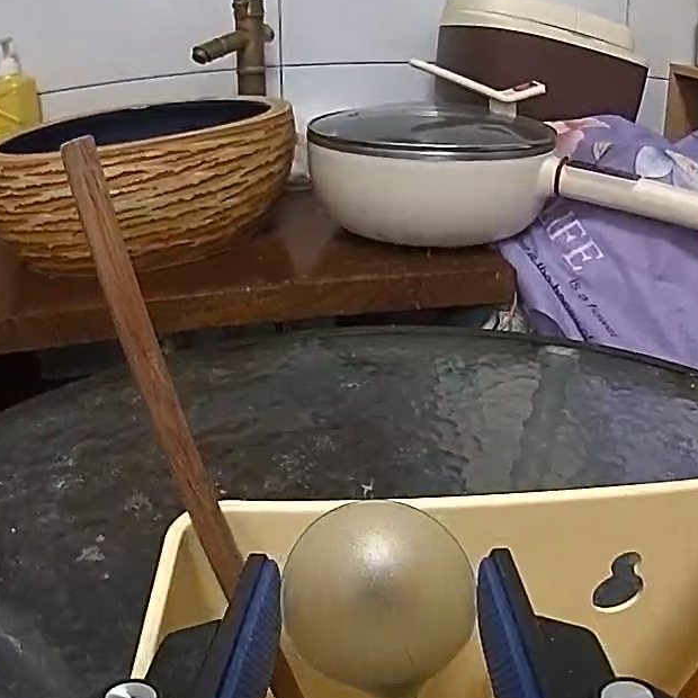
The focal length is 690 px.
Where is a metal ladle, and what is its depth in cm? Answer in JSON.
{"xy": [381, 607], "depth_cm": 11.7}
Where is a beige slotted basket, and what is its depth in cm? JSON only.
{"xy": [553, 551], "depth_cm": 15.2}
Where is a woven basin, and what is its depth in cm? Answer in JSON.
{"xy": [148, 199], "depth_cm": 62.2}
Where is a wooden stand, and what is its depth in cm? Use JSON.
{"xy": [47, 321], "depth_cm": 61.7}
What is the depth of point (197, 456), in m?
0.131
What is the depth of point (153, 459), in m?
0.417
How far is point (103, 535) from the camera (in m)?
0.356
